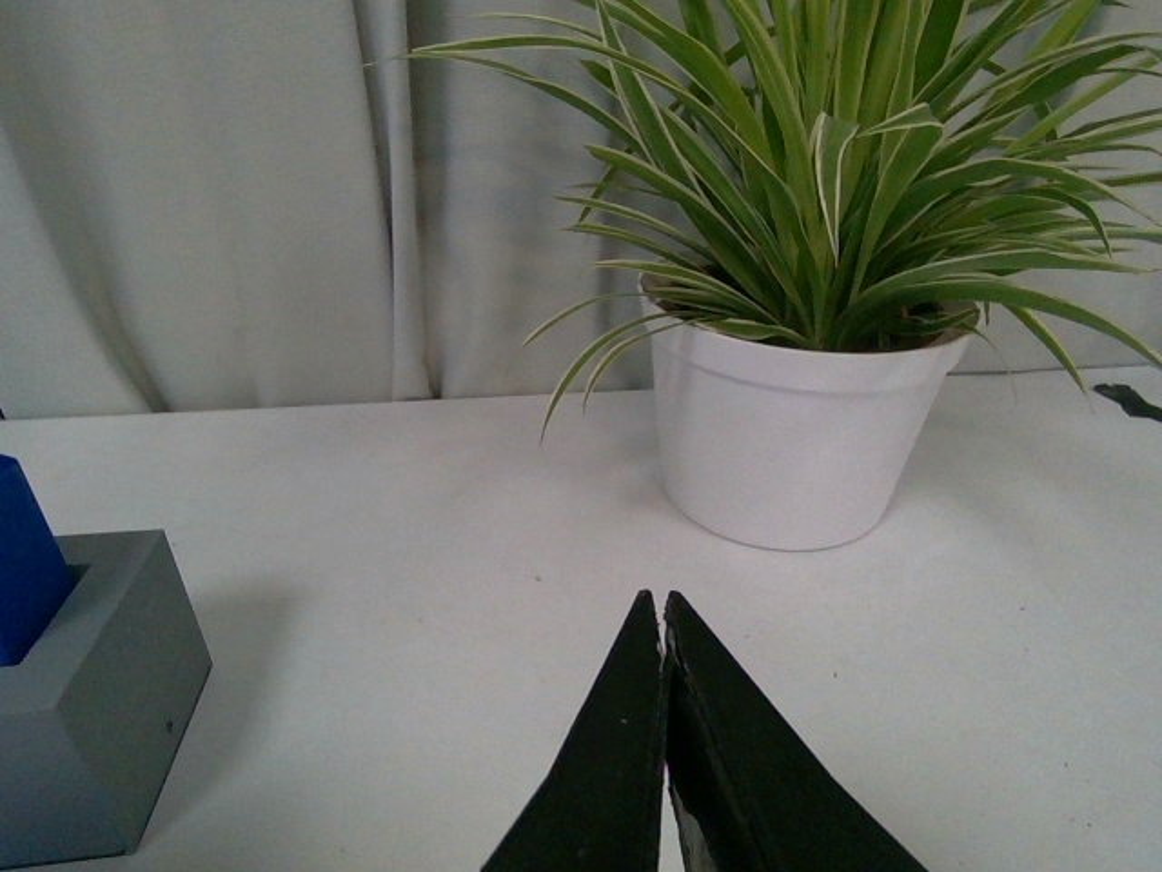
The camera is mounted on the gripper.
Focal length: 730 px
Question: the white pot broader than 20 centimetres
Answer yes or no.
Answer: no

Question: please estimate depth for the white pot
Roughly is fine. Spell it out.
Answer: thirty-five centimetres

